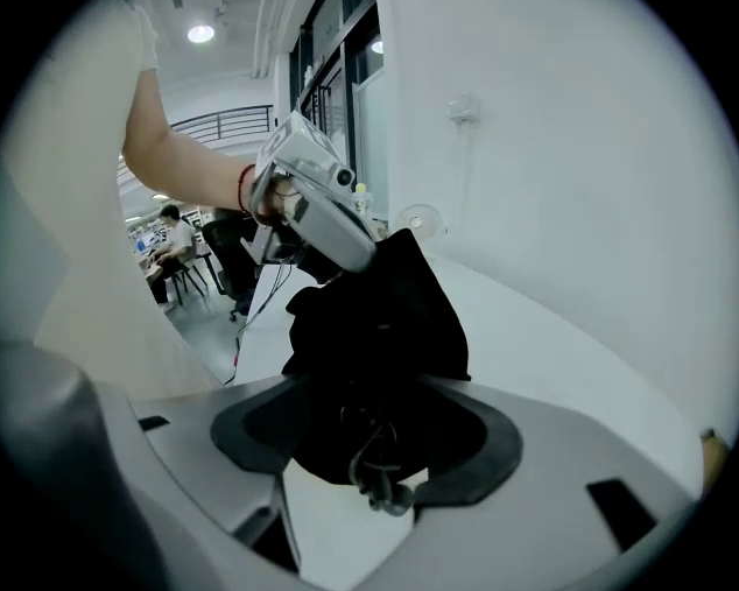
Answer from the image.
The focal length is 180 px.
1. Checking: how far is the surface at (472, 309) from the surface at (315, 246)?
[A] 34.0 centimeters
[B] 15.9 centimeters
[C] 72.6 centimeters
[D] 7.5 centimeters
A
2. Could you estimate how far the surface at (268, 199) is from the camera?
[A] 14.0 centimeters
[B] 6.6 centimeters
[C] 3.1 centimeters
A
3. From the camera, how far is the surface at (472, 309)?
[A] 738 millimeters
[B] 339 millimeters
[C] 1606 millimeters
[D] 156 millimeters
B
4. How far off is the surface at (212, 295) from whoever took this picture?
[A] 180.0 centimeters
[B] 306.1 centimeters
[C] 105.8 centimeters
A
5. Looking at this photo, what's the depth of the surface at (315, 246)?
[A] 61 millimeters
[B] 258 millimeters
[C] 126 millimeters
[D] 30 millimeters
C
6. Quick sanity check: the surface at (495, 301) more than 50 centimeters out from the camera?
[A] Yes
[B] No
B
